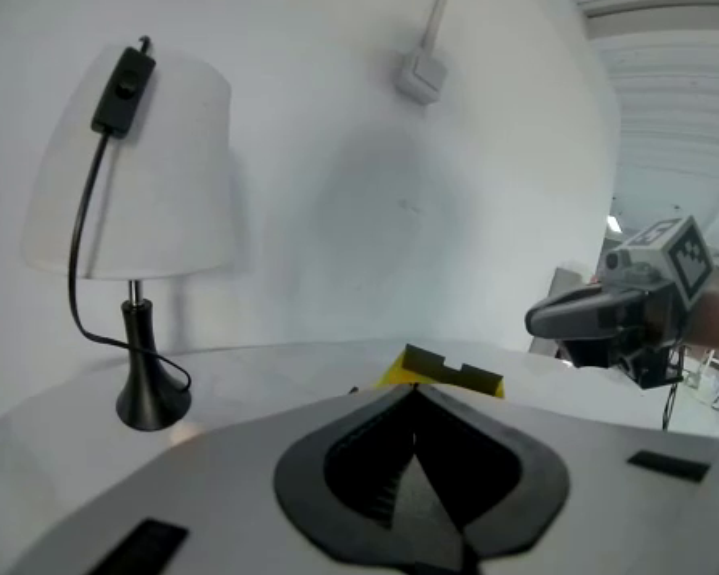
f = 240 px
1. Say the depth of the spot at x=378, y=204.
0.472 m
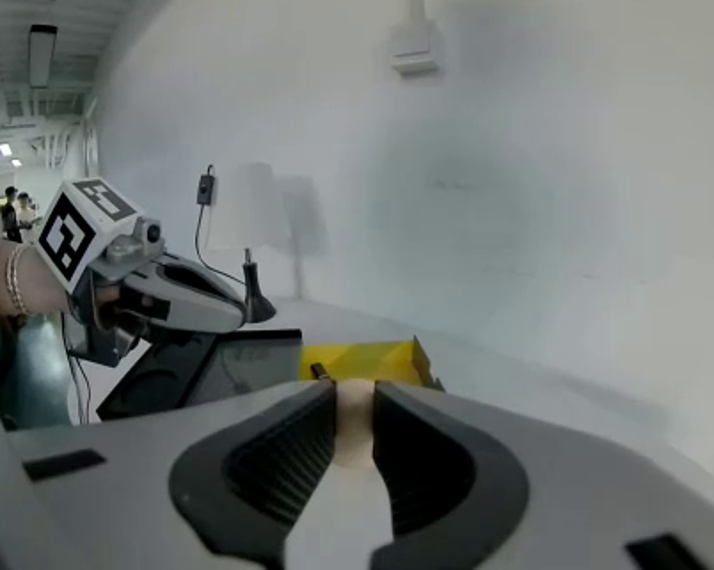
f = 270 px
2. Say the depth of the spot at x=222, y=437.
0.062 m
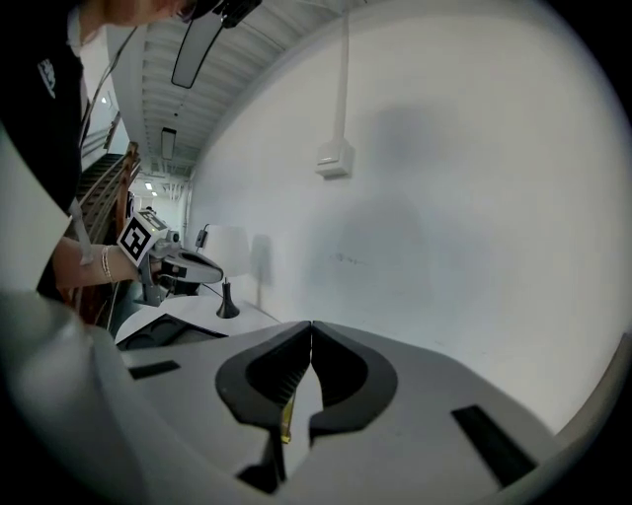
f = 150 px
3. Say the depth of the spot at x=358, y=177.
0.353 m
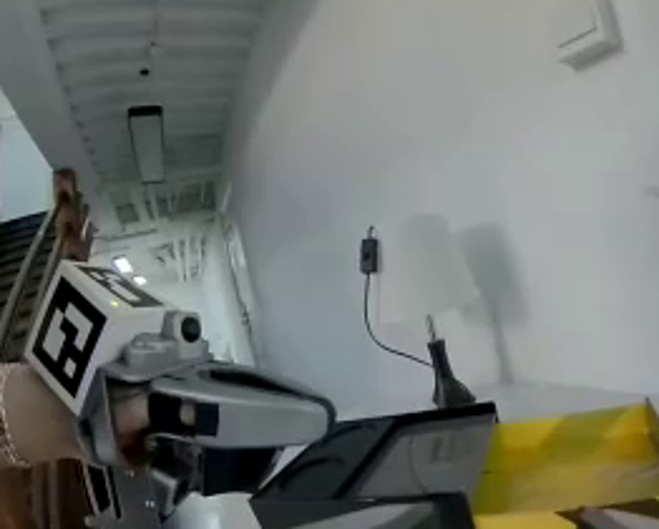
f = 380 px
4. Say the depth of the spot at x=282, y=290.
2.358 m
